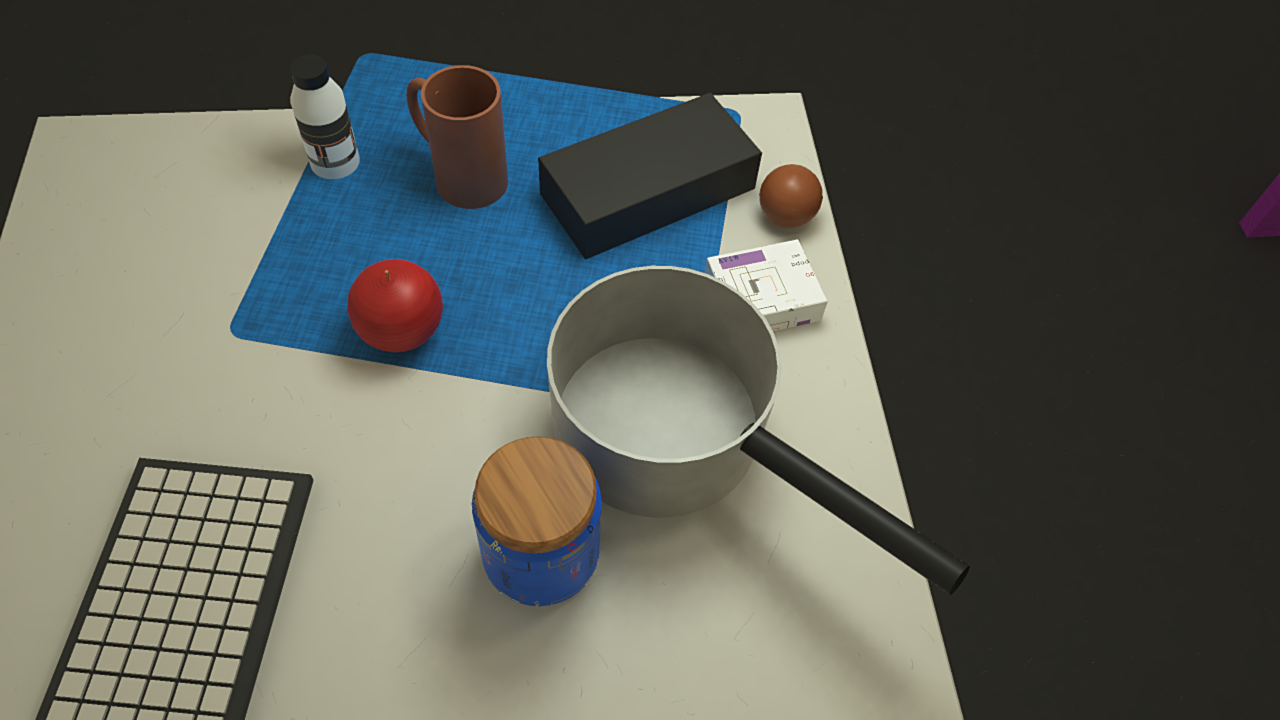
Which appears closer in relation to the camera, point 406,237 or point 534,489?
point 534,489

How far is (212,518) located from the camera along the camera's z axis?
74.3cm

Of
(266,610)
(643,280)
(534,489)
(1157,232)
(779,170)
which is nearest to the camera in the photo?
(534,489)

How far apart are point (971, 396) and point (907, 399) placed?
10.3 centimetres

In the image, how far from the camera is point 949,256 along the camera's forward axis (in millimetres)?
1757

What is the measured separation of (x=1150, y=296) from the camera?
172.9 cm

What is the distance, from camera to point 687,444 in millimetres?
808

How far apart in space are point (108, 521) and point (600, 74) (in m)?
1.415

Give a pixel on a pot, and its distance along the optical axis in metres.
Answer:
(690, 398), 0.831 metres

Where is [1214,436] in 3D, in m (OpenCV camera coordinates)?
(0.888, 0.118, 1.584)

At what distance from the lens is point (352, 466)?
2.588 ft

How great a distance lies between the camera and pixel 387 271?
2.598ft

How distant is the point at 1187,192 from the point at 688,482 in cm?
154.1

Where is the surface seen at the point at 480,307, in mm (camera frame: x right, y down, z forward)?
(-136, -45, 875)

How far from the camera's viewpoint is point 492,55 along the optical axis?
1978mm

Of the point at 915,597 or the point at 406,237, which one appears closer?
the point at 915,597

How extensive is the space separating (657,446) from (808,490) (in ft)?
0.513

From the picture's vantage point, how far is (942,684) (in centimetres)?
71.8

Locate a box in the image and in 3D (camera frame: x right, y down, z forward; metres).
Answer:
(774, 282), at (0.114, -0.066, 0.867)
